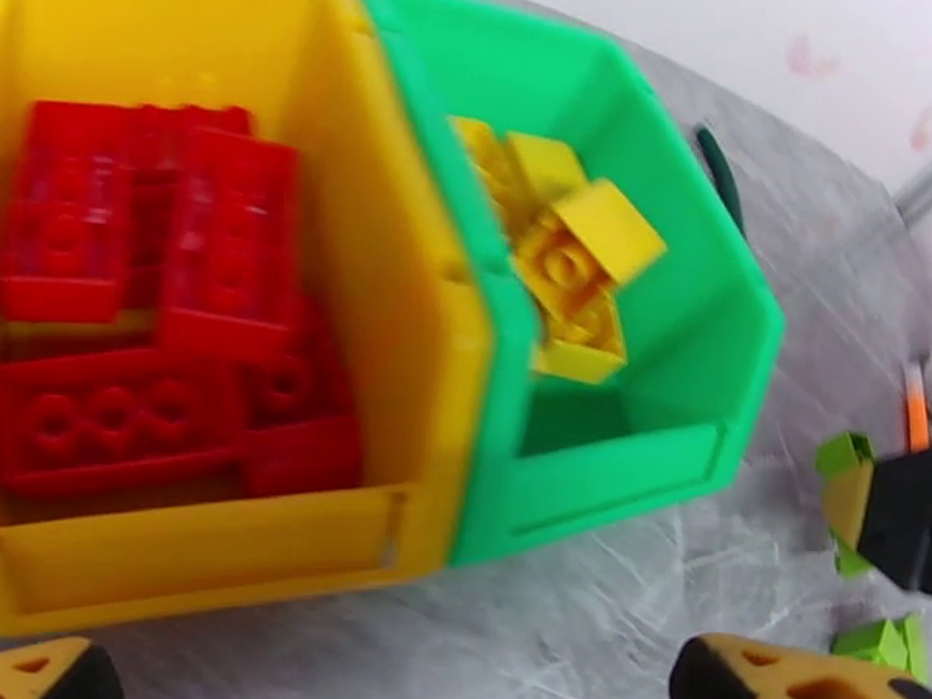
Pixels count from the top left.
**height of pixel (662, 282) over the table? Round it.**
Around 4 centimetres

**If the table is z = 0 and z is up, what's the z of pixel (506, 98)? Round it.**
Around 4 centimetres

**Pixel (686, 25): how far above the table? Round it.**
Around 4 centimetres

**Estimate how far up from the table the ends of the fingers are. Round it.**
Around 9 centimetres

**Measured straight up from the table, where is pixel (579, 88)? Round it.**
Around 5 centimetres

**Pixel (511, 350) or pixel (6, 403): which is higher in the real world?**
Pixel (511, 350)

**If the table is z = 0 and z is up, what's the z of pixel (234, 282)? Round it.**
Around 5 centimetres

